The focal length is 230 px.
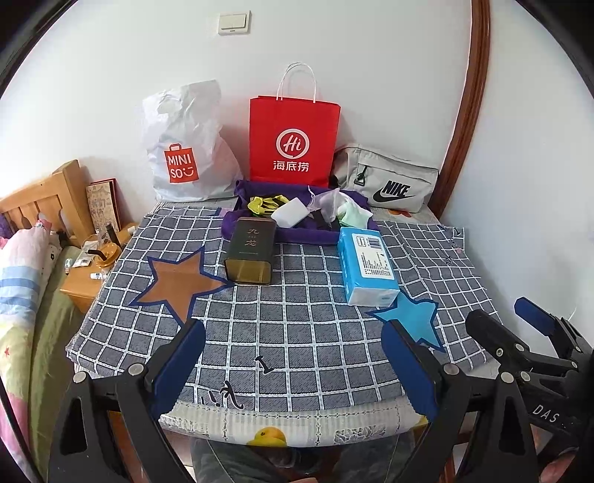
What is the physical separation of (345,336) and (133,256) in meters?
0.448

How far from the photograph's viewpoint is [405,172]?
0.595 m

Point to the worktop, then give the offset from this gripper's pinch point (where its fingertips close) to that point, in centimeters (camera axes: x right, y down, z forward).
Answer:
[297, 334], offset (0.6, 8.4, 21.1)

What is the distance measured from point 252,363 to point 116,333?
239mm

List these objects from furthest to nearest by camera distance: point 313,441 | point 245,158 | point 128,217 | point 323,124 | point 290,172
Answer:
point 128,217 → point 245,158 → point 290,172 → point 323,124 → point 313,441

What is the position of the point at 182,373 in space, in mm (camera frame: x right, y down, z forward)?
(-49, 51, 83)

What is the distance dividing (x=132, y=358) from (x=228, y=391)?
0.527 feet

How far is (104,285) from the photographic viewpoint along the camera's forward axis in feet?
1.111

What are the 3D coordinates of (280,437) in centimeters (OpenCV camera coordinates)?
(-1.8, 23.3, 23.0)

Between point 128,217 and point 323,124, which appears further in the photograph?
point 128,217

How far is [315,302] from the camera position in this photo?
1.290 feet

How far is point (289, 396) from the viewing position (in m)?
0.269

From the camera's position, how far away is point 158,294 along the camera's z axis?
358mm

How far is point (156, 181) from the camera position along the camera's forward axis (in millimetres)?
515

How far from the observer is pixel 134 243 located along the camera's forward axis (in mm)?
432

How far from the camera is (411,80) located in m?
0.494

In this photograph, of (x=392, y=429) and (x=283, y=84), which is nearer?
(x=392, y=429)

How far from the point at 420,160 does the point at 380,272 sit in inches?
23.31
